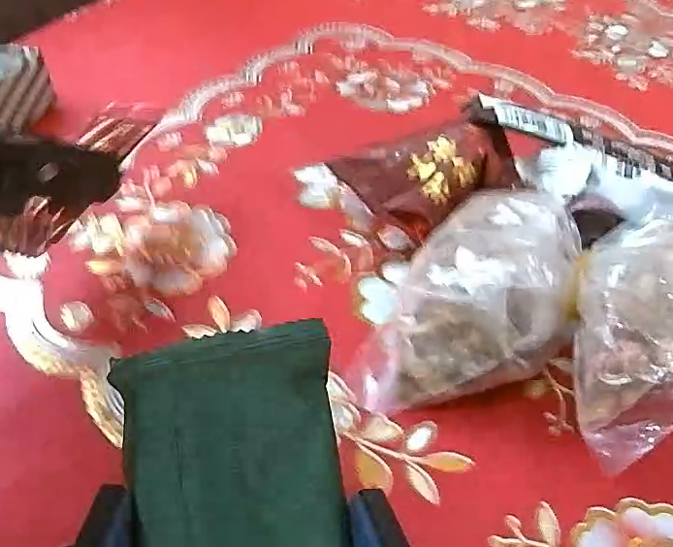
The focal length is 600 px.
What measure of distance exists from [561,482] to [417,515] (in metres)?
0.043

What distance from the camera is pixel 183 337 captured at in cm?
18.9

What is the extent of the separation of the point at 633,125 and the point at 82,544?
308 millimetres

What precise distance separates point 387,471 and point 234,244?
0.105 metres

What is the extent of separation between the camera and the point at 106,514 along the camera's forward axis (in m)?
0.097

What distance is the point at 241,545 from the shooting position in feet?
0.341

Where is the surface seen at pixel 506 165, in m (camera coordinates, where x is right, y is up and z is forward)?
(0.063, 0.041, 0.212)

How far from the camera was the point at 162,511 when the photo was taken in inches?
4.21

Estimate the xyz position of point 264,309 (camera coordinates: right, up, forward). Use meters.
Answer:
(-0.024, -0.012, 0.196)

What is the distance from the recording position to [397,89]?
300mm

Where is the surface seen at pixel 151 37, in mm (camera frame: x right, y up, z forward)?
(-120, 167, 377)

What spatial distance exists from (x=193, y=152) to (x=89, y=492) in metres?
0.165

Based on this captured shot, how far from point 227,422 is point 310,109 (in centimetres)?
20.2

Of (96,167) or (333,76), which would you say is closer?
(96,167)

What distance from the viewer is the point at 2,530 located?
0.140m

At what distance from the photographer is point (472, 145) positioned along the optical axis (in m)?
0.207

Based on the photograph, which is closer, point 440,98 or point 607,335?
point 607,335

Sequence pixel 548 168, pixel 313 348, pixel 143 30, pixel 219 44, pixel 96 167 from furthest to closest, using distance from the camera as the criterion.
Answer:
pixel 143 30 → pixel 219 44 → pixel 548 168 → pixel 96 167 → pixel 313 348

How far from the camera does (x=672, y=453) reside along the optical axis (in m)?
0.156

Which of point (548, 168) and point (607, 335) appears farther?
point (548, 168)

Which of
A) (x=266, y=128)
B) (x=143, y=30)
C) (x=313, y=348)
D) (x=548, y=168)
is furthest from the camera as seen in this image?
(x=143, y=30)

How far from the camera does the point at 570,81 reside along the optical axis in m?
0.313

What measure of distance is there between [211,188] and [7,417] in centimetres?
12.4
